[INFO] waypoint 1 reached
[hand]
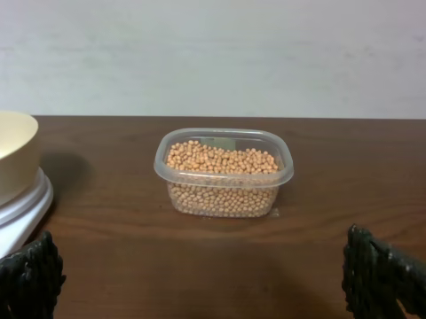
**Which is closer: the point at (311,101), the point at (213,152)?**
The point at (213,152).

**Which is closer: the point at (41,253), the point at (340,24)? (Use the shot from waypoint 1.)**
The point at (41,253).

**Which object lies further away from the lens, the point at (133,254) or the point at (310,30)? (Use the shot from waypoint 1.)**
The point at (310,30).

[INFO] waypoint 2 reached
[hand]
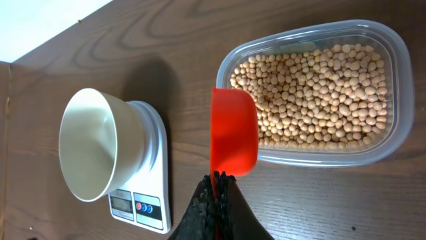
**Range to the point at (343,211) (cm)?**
About 22.8 cm.

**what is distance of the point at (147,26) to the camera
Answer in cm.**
About 40.9 cm.

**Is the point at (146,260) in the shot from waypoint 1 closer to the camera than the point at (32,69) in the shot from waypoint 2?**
Yes.

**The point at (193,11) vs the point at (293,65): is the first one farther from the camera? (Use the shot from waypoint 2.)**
Yes.

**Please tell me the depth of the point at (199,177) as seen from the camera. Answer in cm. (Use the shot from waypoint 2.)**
About 33.1 cm.

